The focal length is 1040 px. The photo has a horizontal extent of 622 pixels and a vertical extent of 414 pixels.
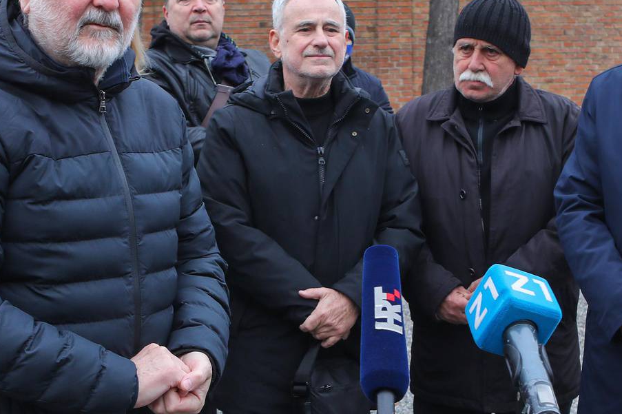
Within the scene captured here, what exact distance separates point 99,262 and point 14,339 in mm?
282

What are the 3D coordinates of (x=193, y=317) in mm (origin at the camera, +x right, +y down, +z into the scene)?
(-293, 274, 2551)

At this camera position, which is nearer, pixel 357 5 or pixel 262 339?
pixel 262 339

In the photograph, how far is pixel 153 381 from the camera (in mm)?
2294

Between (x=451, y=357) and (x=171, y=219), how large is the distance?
5.12 ft

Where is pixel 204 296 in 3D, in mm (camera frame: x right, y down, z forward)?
(-273, 228, 2622)

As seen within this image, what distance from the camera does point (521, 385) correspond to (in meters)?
2.03

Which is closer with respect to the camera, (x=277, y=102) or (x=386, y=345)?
(x=386, y=345)

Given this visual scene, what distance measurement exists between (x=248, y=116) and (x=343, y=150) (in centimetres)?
35

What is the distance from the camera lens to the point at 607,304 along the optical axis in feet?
10.3

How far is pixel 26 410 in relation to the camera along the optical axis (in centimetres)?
227

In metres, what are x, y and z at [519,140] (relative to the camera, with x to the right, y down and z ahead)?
(0.73, -0.23, 3.74)

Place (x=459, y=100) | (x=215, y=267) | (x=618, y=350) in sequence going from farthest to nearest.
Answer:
(x=459, y=100), (x=618, y=350), (x=215, y=267)

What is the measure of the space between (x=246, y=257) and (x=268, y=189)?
0.26 metres

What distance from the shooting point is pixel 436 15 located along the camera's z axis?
49.8ft

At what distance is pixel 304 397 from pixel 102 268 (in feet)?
4.17

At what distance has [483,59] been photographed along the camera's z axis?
12.3 feet

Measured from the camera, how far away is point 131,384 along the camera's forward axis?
225 centimetres

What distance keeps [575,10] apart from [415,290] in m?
14.6

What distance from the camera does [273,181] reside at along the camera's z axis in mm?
3532

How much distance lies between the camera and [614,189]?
128 inches

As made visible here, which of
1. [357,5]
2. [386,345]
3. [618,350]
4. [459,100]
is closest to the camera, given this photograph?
[386,345]

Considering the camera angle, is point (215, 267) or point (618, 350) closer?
point (215, 267)
